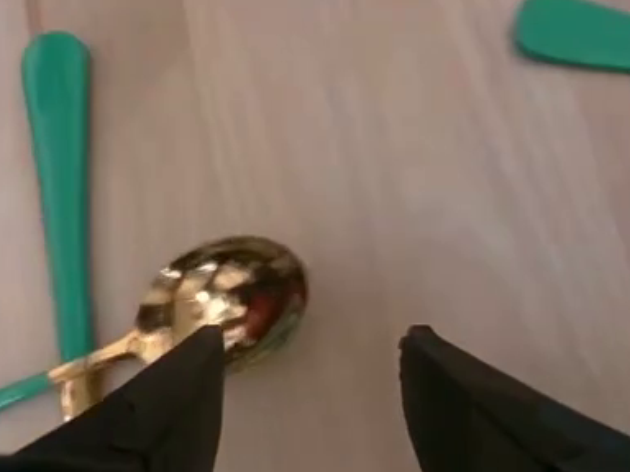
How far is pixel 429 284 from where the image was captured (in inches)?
5.40

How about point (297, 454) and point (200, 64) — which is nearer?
point (297, 454)

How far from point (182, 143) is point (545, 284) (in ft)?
0.340

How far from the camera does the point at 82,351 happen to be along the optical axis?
145 mm

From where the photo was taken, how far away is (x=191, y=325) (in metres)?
0.126

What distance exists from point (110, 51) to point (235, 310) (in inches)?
3.75

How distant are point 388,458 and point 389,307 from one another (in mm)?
37

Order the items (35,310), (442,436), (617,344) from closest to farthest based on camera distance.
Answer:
1. (442,436)
2. (617,344)
3. (35,310)

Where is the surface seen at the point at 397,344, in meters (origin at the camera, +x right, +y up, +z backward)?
(0.020, -0.028, -0.136)

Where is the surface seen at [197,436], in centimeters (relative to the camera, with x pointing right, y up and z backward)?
(-1.7, -2.9, -7.5)

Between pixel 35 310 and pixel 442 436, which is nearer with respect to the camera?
pixel 442 436

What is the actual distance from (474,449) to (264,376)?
0.235ft

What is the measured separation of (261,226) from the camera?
0.478 ft

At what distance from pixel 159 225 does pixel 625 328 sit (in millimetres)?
121

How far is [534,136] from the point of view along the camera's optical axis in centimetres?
14.0

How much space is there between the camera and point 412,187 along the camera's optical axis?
0.466ft

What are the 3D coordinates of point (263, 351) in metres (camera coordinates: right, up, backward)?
(-0.013, -0.028, -0.129)

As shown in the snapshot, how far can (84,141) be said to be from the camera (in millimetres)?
155

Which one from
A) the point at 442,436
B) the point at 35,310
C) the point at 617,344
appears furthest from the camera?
the point at 35,310

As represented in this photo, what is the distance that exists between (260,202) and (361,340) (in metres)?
0.046

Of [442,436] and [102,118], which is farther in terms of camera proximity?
[102,118]

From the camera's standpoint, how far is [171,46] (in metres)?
0.159

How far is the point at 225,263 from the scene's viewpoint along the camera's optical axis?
0.421 feet
